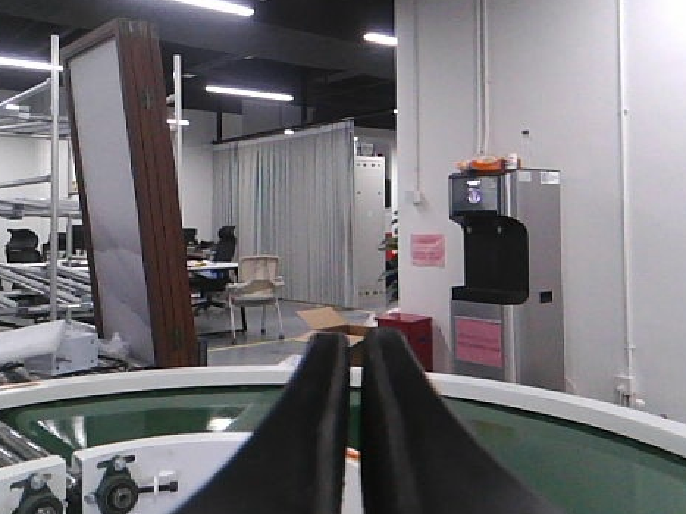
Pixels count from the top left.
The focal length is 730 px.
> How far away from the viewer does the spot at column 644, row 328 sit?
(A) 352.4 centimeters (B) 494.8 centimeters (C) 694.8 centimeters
A
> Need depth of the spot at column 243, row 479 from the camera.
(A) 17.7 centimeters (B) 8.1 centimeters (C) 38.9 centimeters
B
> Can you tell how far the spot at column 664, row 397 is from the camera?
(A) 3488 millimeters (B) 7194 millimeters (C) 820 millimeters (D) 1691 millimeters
A
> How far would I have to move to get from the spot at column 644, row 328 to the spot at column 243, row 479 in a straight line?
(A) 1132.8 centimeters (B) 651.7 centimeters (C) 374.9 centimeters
C
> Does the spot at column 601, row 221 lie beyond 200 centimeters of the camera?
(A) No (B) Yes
B
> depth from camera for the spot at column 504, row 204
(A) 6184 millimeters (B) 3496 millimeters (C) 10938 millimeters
B
